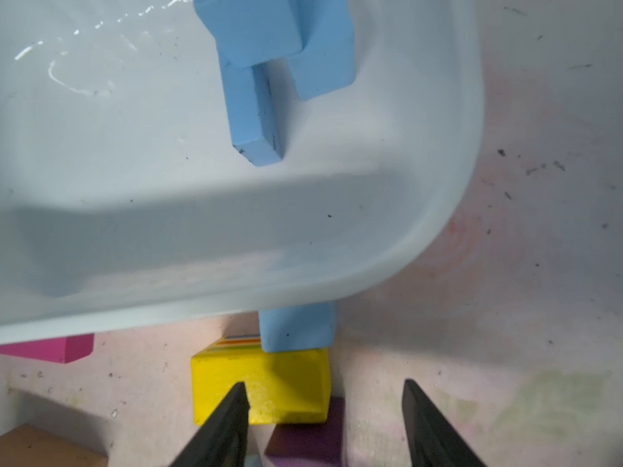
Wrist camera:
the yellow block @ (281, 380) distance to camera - 0.108 m
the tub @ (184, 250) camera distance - 0.143 m
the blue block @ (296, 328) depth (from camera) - 0.106 m
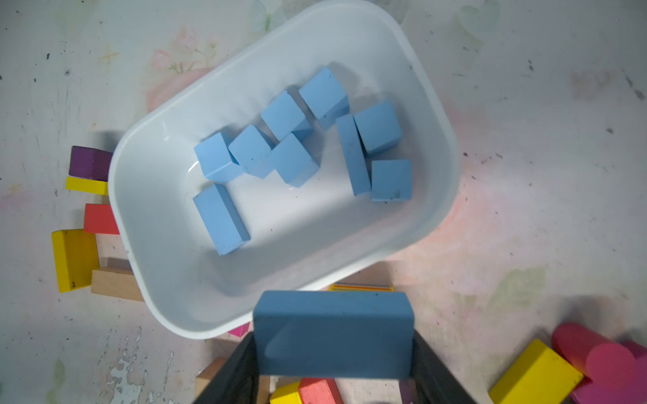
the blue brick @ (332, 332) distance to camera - 0.081 m
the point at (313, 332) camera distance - 0.081 m
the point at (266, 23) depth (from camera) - 0.233 m
